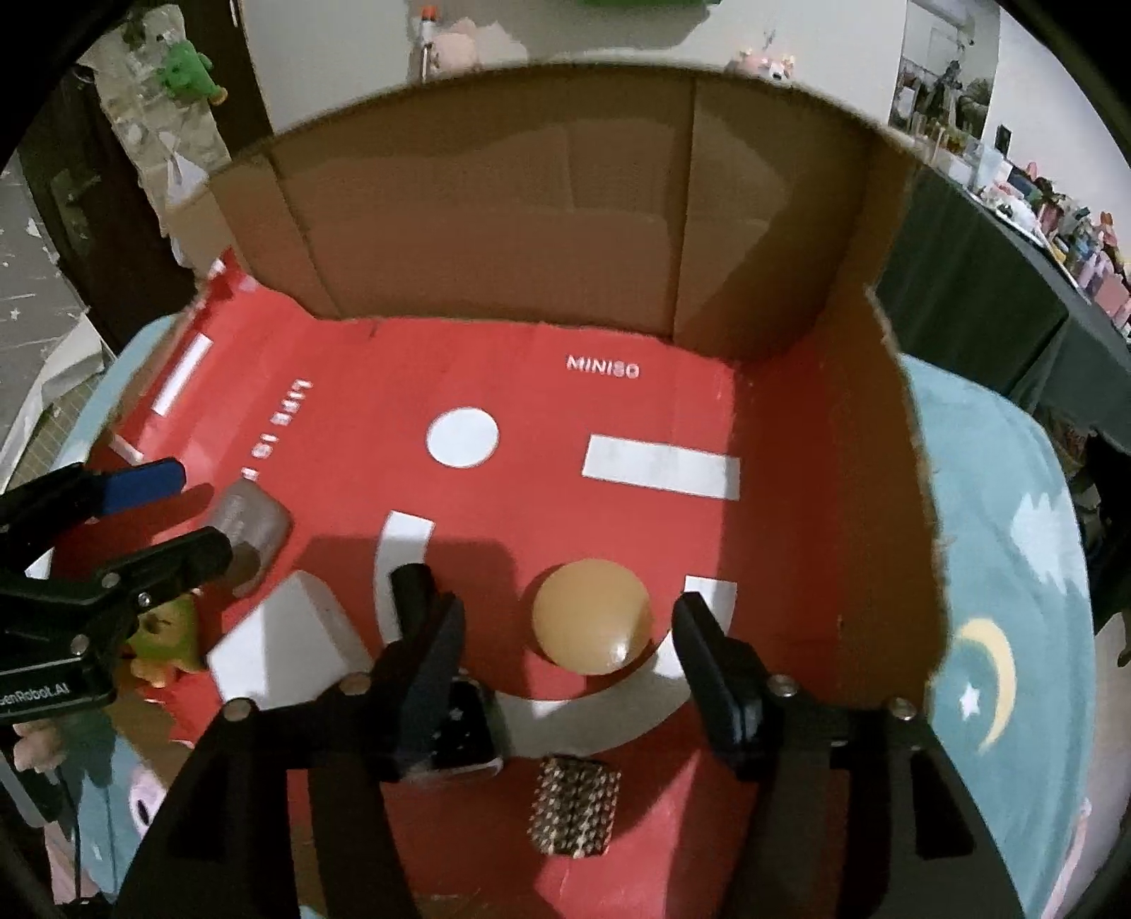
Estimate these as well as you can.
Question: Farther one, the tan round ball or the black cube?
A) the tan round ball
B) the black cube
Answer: A) the tan round ball

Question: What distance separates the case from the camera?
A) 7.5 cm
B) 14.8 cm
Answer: B) 14.8 cm

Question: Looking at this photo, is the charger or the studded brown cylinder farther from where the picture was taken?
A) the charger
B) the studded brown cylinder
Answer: A) the charger

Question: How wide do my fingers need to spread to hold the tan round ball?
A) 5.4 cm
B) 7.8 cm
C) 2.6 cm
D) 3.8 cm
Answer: D) 3.8 cm

